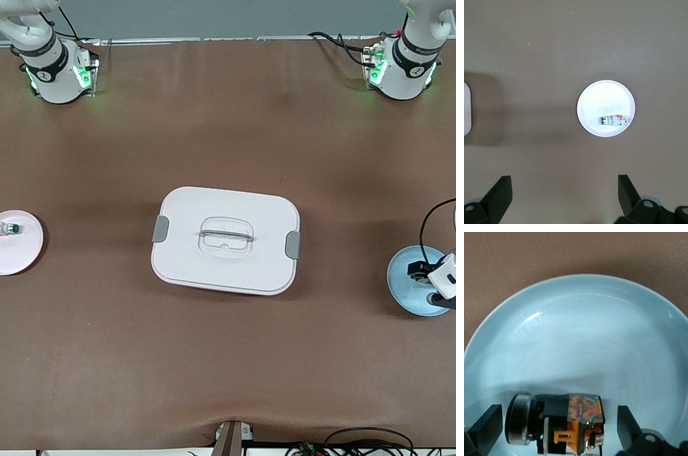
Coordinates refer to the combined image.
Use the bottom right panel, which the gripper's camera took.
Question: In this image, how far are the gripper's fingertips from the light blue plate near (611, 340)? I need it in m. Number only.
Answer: 0.077

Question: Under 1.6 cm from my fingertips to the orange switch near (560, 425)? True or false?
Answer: False

